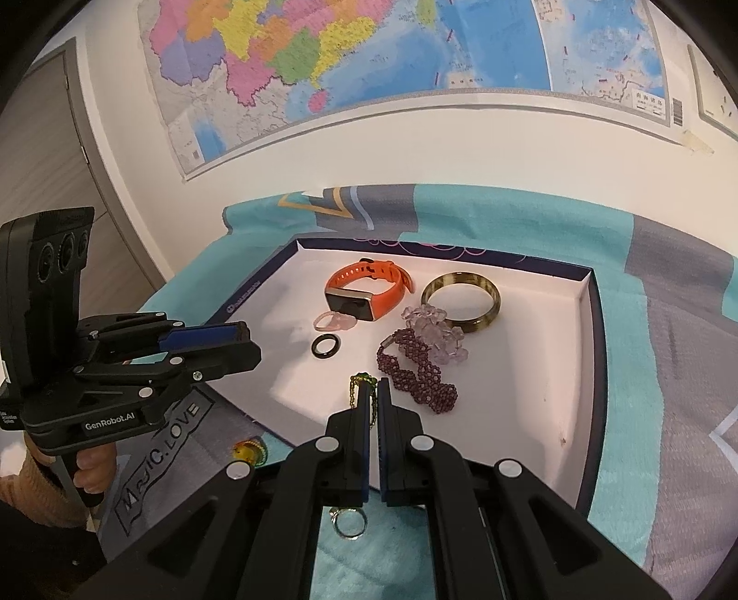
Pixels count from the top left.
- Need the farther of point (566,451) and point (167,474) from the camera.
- Point (167,474).
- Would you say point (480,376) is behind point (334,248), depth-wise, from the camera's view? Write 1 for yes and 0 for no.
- 0
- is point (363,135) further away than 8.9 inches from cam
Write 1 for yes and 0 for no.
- 1
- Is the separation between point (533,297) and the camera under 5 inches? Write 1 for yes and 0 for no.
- 0
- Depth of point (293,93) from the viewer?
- About 11.3 inches.
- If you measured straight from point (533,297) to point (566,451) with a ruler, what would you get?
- About 4.8 inches.
